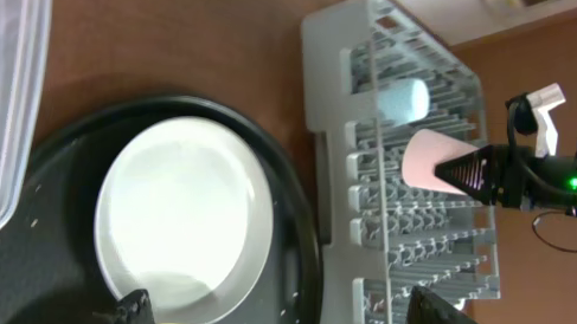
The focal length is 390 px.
To reach the round black tray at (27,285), the hand has to go left.
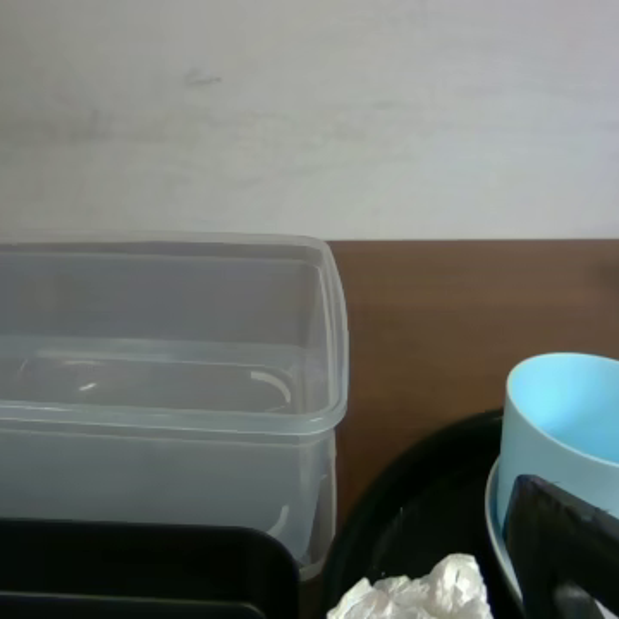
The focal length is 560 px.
To reach the round black tray at (415,523), the hand has to go right.
